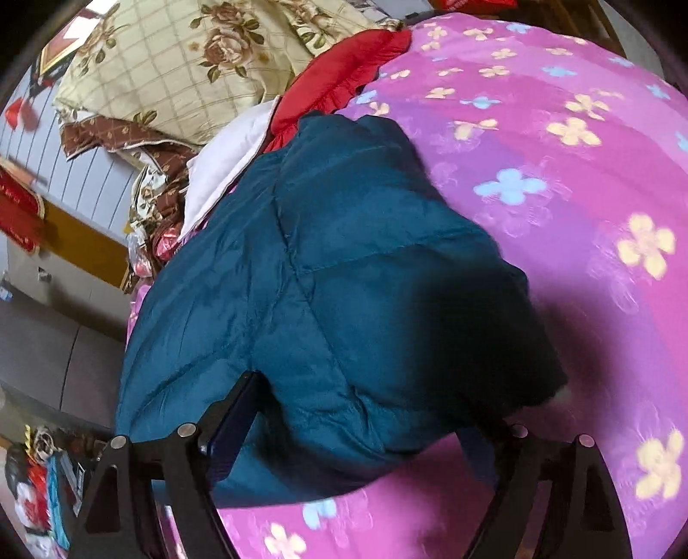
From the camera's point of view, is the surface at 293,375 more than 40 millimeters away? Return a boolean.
true

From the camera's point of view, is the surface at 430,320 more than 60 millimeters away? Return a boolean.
true

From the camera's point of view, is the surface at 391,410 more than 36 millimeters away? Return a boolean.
true

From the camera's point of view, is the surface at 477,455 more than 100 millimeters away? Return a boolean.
false

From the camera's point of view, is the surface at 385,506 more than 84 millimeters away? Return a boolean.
true

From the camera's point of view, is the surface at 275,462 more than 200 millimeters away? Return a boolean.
false

